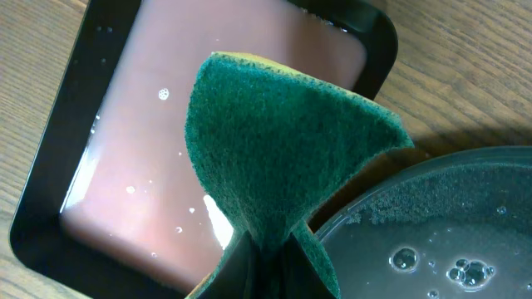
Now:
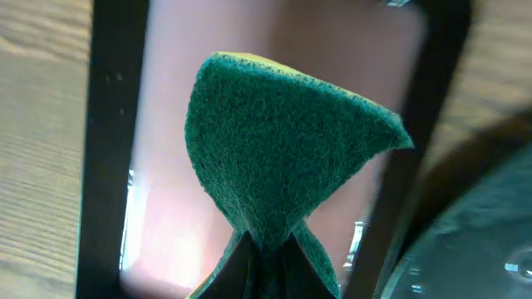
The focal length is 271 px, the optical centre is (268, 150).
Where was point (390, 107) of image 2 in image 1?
hidden
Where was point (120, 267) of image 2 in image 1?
[64, 204]
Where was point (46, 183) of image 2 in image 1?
[7, 109]
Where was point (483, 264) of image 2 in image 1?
[372, 257]
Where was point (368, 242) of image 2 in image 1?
hidden
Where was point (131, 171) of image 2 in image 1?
[98, 117]
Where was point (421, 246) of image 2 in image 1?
[329, 233]
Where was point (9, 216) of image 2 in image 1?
out of view
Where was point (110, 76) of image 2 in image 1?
[102, 27]
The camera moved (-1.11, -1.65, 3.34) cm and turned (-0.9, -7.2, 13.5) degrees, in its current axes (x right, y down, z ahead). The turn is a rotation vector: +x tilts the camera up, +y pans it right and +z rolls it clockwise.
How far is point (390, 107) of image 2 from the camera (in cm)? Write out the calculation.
Match in image 1: hidden, so can't triangulate
Estimated depth ~ 16.9 cm
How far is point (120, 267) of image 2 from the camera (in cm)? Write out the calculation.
Match in image 1: (64, 204)
Lens distortion: small
With the camera's turn undone = (64, 204) rotated by (0.9, 7.2, -13.5) degrees = (129, 234)
Shift in y = 234 - 267 = -33 px
Pixels from centre = 234 - 150 = 84 px
Depth = (focal length * move down - pixels from centre * move ahead) / shift = (271 * (-1.65) - 84 * 3.34) / (-33) = (-447.15 - 280.56) / (-33) = -727.71 / (-33) = 22.1 cm
